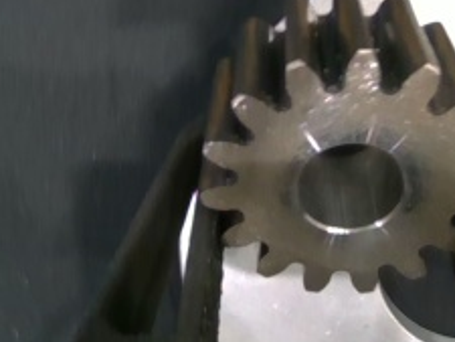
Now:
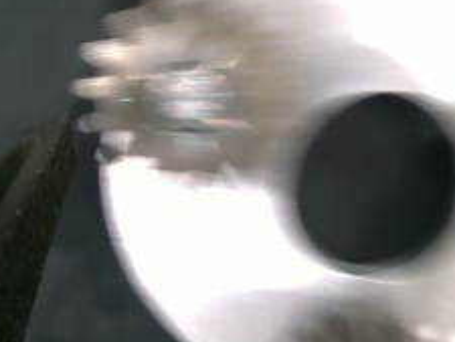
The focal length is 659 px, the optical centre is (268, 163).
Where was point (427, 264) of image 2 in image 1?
out of view
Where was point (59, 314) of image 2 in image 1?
out of view
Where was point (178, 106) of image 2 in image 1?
moved
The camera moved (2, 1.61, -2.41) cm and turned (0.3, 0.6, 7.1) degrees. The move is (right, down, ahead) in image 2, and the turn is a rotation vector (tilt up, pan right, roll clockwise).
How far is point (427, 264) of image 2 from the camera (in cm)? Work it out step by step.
In image 1: out of view, so can't triangulate
Depth ~ 17.9 cm
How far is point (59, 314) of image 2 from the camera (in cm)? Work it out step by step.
In image 1: out of view, so can't triangulate
Depth ~ 19.1 cm
